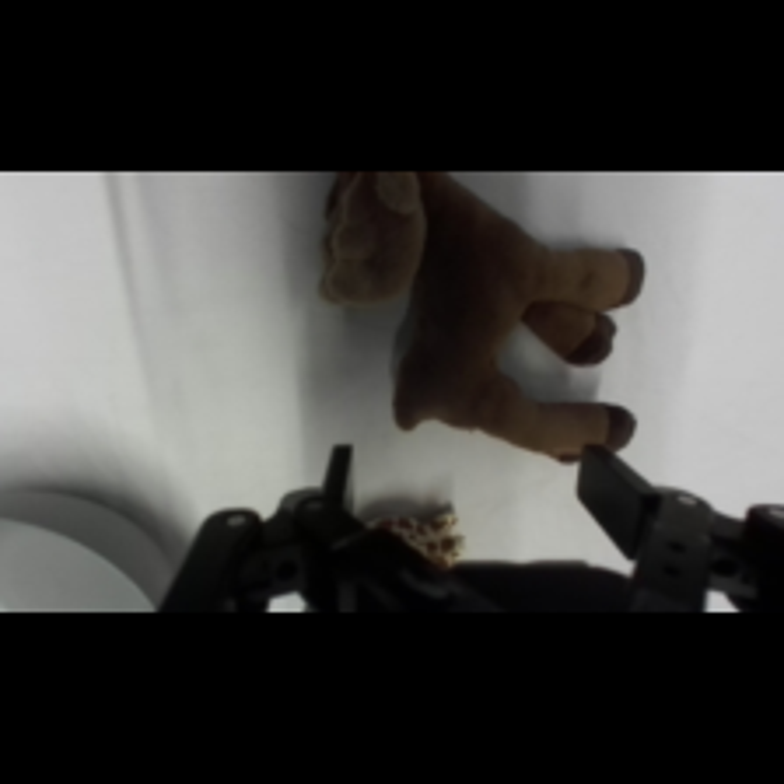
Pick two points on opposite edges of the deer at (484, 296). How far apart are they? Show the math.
Real size ≈ 10.0 cm
Edge pixels: (458, 425), (501, 216)
Size in the image = sqrt((501 - 458)^2 + (425 - 216)^2) = 213 px
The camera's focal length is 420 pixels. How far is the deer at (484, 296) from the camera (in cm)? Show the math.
Depth = focal length * real size / size in the image = 420 * 10.0 / 213 = 19.7 cm
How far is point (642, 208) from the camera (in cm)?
23.2
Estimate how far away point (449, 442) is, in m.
0.261
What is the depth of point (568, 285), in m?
0.208
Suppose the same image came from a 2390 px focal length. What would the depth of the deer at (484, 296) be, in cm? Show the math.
Depth = focal length * real size / size in the image = 2390 * 10.0 / 213 = 112.2 cm
